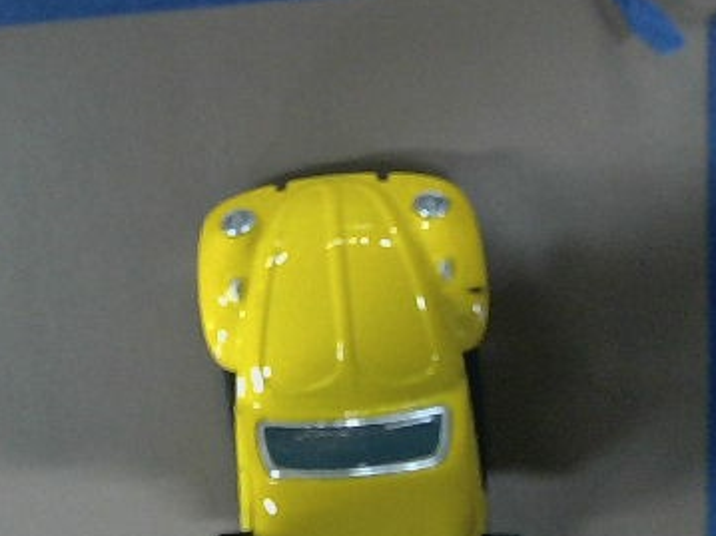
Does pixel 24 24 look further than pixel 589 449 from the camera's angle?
No

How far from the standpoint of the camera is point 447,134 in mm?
166

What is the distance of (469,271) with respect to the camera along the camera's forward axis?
0.504ft

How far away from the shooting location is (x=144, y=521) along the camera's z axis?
184mm

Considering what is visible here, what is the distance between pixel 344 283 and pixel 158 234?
0.135 feet

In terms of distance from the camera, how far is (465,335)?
154 millimetres

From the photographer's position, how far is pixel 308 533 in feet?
0.486

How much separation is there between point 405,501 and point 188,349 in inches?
2.10

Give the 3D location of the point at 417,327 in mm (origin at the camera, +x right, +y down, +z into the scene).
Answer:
(10, 10, 149)

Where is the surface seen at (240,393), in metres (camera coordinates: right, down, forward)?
(-0.019, 0.021, 0.151)

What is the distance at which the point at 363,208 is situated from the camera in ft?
0.499

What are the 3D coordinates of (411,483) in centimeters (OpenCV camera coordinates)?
(0.8, 3.4, 14.7)

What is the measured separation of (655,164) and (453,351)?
5.3 cm

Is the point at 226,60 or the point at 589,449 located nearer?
the point at 226,60

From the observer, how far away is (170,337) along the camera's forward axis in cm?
17.5

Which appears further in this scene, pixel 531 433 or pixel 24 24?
pixel 531 433

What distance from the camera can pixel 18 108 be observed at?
0.536 feet

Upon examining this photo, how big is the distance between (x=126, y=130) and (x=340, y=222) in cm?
4.5

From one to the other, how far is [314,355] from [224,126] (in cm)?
4.6

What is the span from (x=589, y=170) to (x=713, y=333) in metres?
0.040

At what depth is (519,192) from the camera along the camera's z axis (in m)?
0.169
